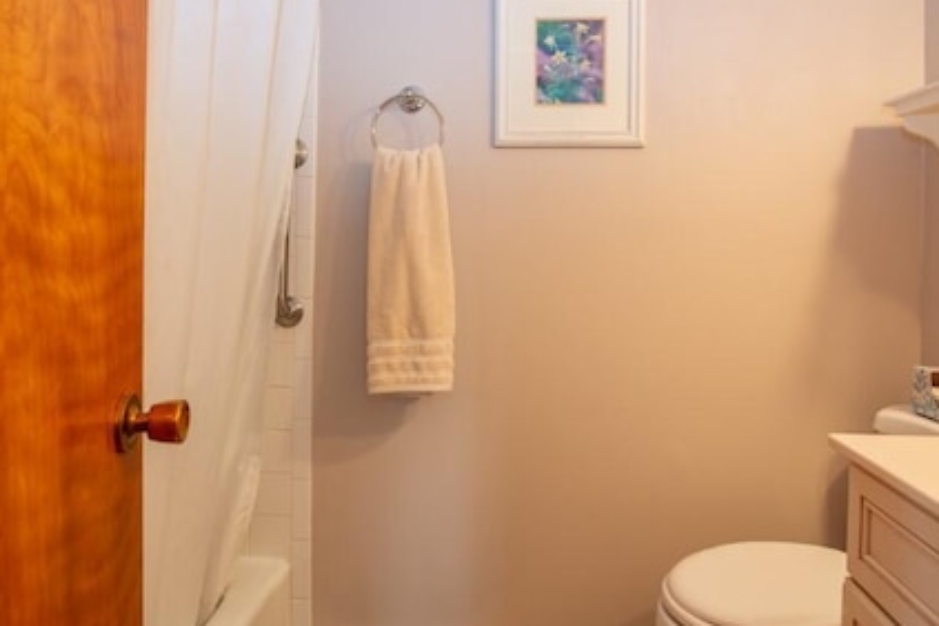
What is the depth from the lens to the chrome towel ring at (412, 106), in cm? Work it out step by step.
Edge pixels: (370, 119), (444, 119)
Physical size parallel to the image plane ~ 19.2 cm
Size in pixels = 444 - 370 = 74 px
Focal length ~ 580 px
Distance = focal length * physical size / size in pixels = 580 * 19.2 / 74 = 150.5 cm
